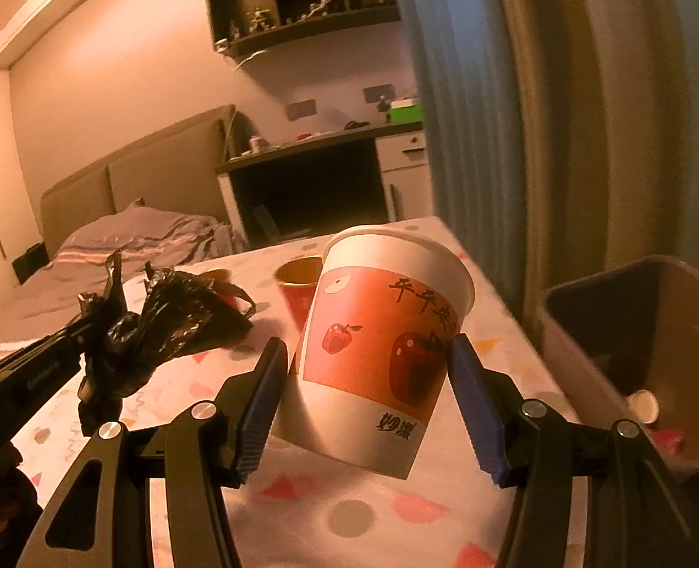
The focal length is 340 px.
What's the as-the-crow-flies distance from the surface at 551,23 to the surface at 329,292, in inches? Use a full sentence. The 3D distance between the surface at 551,23 and the surface at 329,292 comes to 18.1in.
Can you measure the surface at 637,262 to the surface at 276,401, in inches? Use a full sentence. The real-world distance between the surface at 637,262 and the surface at 276,401 is approximately 15.7in.
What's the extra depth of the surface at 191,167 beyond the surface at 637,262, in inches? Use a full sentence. Subtracting the depth of the surface at 637,262 from that of the surface at 191,167 gives 53.5in.
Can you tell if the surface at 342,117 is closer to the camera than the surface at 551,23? no
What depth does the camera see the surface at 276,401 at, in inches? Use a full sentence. From the viewpoint of this photo, the surface at 276,401 is 3.9in away.
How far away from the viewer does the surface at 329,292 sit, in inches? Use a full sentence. The scene depth at the surface at 329,292 is 4.6in.
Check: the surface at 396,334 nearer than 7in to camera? yes
